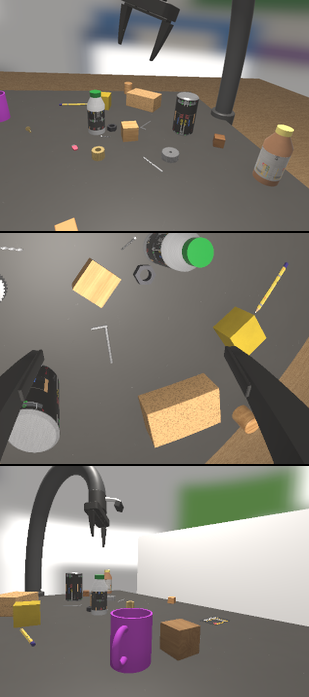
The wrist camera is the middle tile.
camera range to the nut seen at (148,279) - 36.7 centimeters
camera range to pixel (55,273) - 33.2 centimeters
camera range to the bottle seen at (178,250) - 26.7 centimeters
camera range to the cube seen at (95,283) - 31.3 centimeters
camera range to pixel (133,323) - 39.4 centimeters
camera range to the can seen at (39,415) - 27.2 centimeters
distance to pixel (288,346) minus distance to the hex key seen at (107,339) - 13.3 centimeters
